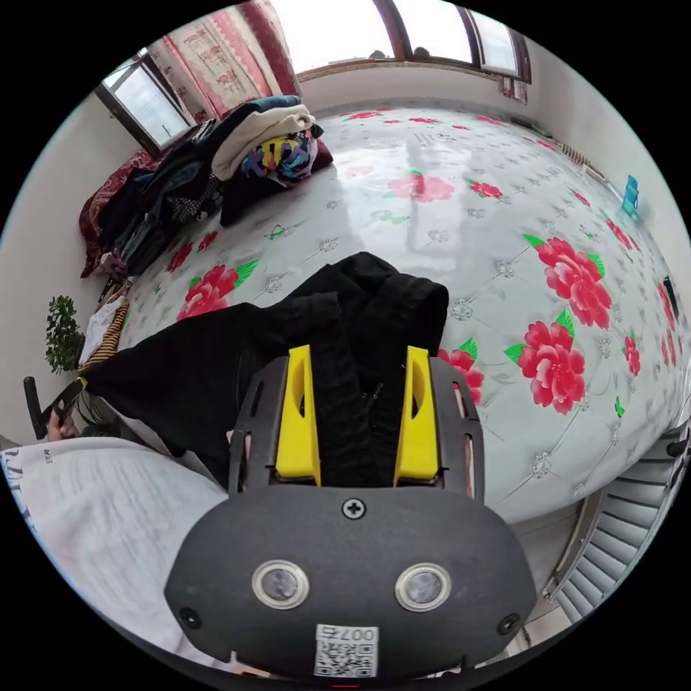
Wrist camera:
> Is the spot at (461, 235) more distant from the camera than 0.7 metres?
No.
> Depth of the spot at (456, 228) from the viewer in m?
0.296 metres.
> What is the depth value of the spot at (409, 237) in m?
0.310 metres.
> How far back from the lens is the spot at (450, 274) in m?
0.271 metres.
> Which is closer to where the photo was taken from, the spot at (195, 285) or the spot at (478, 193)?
The spot at (478, 193).
